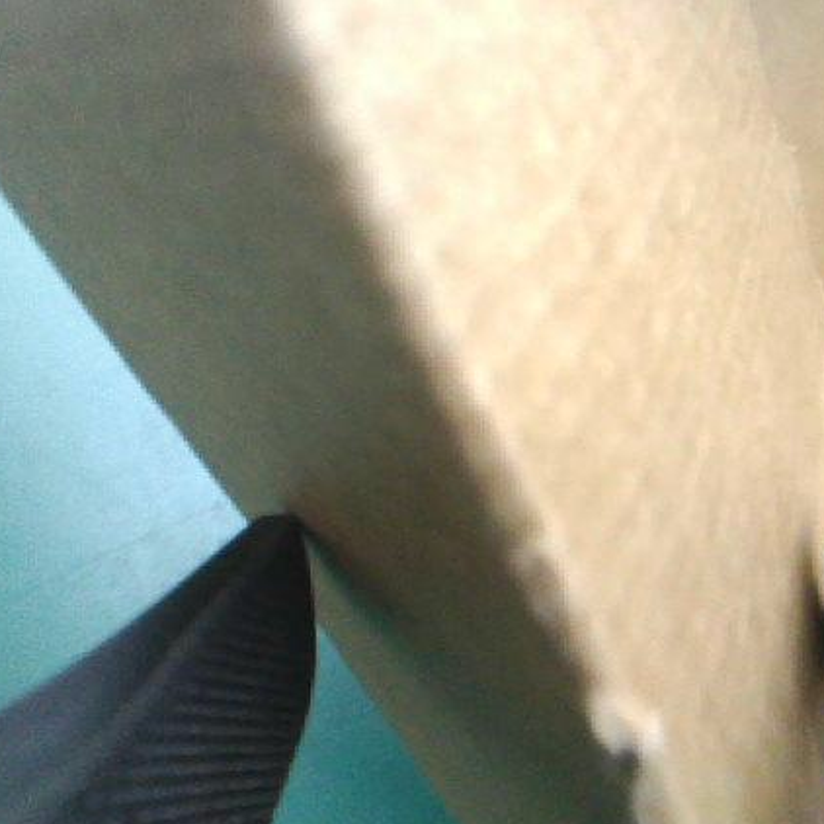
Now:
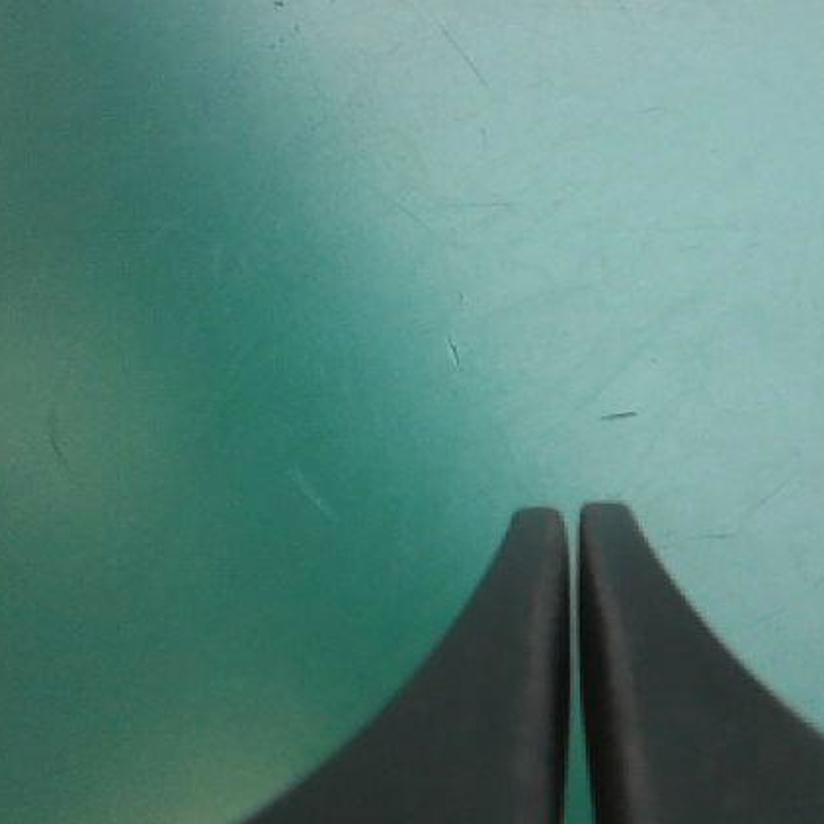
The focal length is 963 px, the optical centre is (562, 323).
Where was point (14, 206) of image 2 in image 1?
out of view
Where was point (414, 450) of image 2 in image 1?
out of view
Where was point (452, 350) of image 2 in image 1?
out of view
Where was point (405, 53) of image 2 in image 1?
out of view
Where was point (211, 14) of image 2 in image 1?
out of view
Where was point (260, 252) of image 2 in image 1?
out of view
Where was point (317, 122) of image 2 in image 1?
out of view
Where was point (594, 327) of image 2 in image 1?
out of view
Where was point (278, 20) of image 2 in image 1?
out of view
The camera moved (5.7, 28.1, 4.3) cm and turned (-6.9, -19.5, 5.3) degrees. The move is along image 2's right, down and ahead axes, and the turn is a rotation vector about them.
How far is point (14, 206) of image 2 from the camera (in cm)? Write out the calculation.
In image 1: out of view, so can't triangulate
Estimated depth ≈ 30.7 cm
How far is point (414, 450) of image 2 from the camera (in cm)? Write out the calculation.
In image 1: out of view, so can't triangulate
Estimated depth ≈ 26.7 cm
